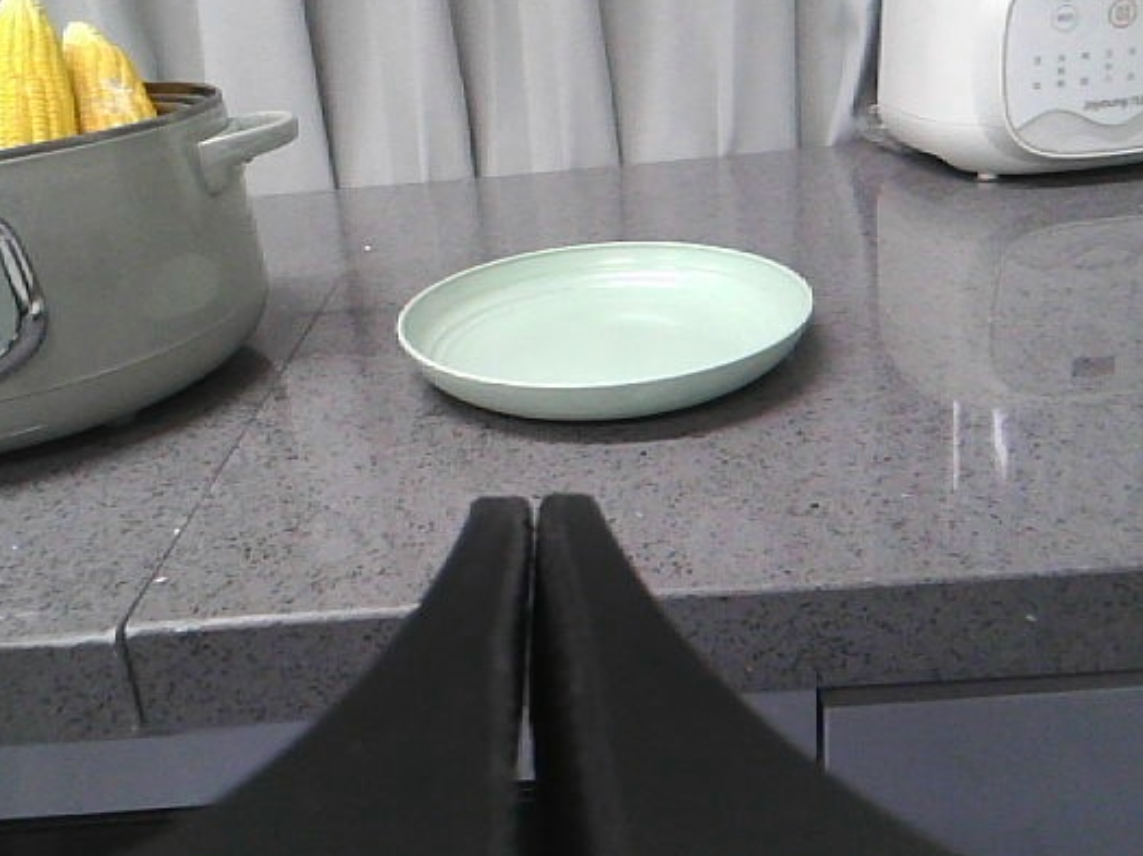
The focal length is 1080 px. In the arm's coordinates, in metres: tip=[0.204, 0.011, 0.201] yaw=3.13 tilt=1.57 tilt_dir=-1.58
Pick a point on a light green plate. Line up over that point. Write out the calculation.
Light green plate: at (615, 329)
Going straight down, the gripper lands: below the image
Gap right in the image: about 0.038 m
Gap up in the image: about 0.402 m
Image right, in the arm's axes = (cos(yaw), sin(yaw)) = (cos(3.13), sin(3.13)) = (-1.000, 0.012)
Image up, in the arm's axes = (-sin(yaw), cos(yaw)) = (-0.012, -1.000)
Move = gap right * image right + gap up * image up = 0.038 * (-1.000, 0.012) + 0.402 * (-0.012, -1.000) = (-0.043, -0.402) m
Goal = tip + move = (0.204, 0.011) + (-0.043, -0.402) = (0.161, -0.391) m
Length of the move = sqrt((-0.043)^2 + (-0.402)^2) = 0.404 m
Lined up already (within 0.02 m)? 0.404 >= 0.02, so no
